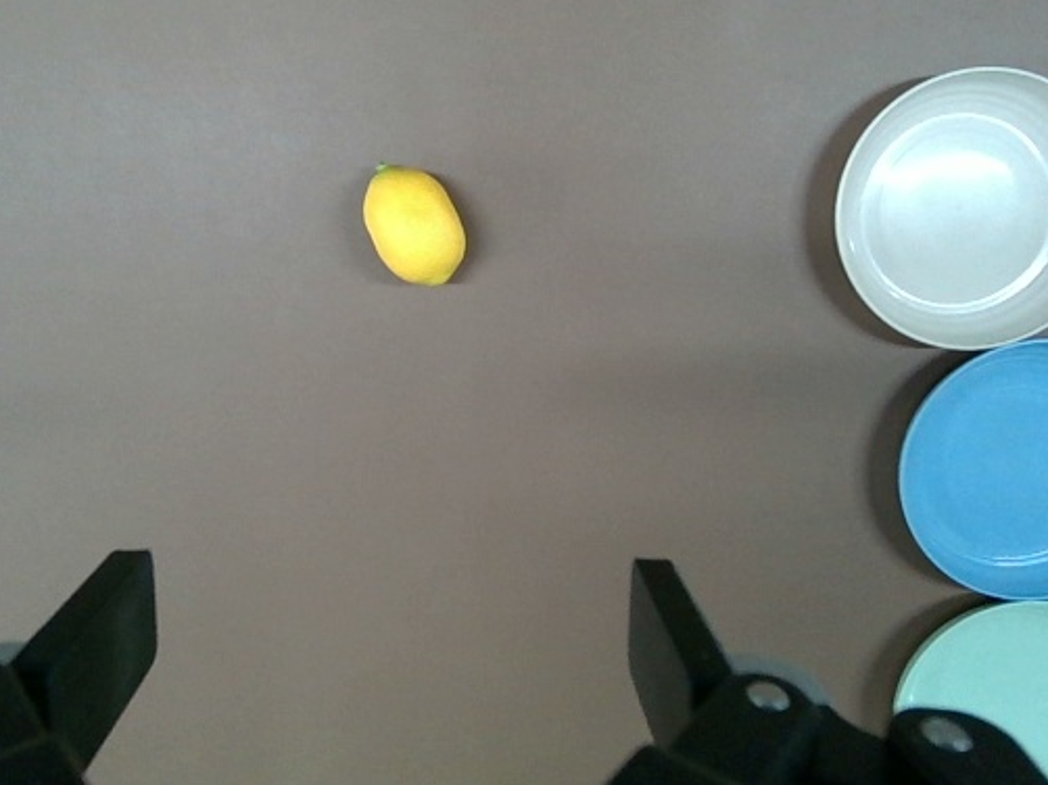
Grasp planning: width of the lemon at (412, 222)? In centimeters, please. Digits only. 6.0
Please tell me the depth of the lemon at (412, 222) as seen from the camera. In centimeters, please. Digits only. 54.0
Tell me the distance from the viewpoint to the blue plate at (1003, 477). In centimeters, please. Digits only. 60.4
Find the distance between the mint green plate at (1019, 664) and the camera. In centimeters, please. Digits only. 61.5
